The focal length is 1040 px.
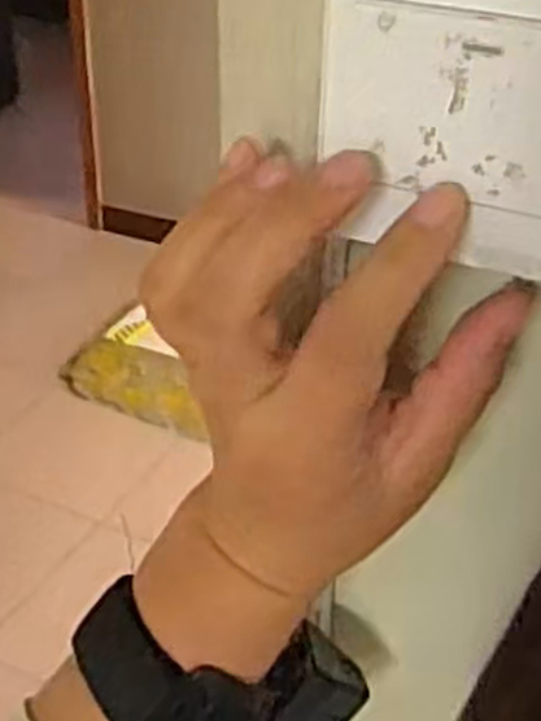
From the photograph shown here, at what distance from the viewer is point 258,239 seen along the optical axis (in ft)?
0.801

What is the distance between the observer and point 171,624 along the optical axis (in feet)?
1.077

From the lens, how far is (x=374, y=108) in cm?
25.5

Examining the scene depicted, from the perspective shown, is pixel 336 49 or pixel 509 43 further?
pixel 336 49

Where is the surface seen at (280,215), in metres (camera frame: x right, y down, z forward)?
(0.002, -0.034, 0.243)

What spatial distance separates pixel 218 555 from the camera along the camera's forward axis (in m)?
0.330

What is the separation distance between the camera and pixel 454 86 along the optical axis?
241mm

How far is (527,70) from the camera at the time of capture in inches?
9.10

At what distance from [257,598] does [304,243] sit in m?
0.126

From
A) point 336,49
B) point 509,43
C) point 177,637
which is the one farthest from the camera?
point 177,637

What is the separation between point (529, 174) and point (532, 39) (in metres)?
0.033

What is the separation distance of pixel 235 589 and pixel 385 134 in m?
0.148

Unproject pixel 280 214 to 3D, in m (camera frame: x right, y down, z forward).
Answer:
(0.002, -0.034, 0.243)

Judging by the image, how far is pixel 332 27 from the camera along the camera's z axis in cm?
25.0

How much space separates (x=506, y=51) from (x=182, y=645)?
0.651 ft

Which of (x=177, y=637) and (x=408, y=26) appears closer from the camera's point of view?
(x=408, y=26)

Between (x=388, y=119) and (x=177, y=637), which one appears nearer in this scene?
(x=388, y=119)

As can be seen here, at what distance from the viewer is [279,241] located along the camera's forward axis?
244 mm

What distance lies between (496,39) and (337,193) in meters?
0.051

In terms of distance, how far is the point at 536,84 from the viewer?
23.2 cm

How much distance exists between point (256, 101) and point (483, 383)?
105 mm

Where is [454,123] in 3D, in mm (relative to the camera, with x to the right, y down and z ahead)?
(45, -57, 247)

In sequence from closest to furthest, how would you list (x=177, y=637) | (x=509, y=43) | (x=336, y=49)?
(x=509, y=43), (x=336, y=49), (x=177, y=637)
